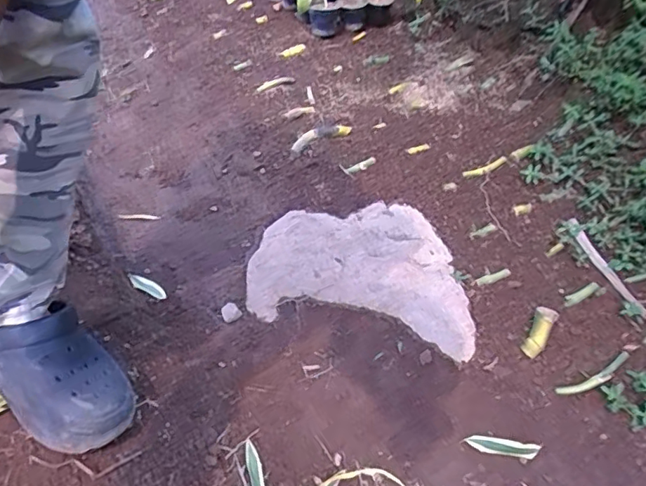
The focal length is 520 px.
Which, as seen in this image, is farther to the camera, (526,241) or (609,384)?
(526,241)

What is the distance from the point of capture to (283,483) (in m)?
0.66

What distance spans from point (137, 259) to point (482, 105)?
957mm

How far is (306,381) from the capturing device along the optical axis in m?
0.80

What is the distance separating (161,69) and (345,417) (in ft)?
3.95

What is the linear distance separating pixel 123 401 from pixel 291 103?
0.94m

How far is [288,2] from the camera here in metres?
1.71

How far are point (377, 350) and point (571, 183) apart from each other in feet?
2.09

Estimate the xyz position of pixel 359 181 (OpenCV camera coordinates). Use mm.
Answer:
(81, -136, 1144)

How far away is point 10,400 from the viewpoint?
1.909 feet

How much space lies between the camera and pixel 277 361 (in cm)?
82.2

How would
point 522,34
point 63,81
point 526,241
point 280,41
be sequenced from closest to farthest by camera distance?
point 63,81 < point 526,241 < point 522,34 < point 280,41

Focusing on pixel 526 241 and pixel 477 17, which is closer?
pixel 526 241

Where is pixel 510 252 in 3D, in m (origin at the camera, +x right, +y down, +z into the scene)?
(0.371, 0.019, 1.038)

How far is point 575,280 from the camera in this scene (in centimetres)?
100.2

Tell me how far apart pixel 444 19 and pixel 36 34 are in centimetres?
141.9

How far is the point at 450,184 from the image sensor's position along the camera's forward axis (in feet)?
3.82

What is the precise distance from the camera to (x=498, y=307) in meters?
0.94

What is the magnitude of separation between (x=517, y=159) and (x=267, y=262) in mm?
666

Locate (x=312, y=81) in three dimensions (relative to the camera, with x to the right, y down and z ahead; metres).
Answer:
(-0.030, -0.444, 1.426)

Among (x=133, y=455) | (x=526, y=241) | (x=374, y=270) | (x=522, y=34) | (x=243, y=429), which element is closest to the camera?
(x=133, y=455)

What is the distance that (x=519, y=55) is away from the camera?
54.22 inches

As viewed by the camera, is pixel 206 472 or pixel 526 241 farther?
pixel 526 241
